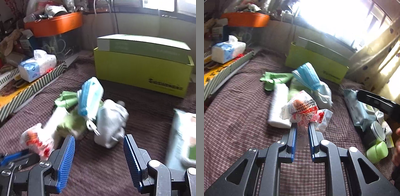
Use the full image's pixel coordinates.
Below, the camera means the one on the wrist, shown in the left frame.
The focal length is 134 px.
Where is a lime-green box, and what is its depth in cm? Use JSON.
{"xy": [144, 69], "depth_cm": 32.0}
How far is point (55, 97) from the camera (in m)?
0.371
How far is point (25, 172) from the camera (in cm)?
7.0
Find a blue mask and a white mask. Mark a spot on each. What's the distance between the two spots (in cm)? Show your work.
Blue mask: at (89, 95), depth ≈ 24.4 cm
White mask: at (111, 123), depth ≈ 23.0 cm
Offset across the image ≈ 6.3 cm
Depth offset = 24.4 − 23.0 = 1.4 cm
Total distance = √(offset across the image² + depth offset²) = √(6.3² + 1.4²) = 6.5 cm
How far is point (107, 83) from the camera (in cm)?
39.0
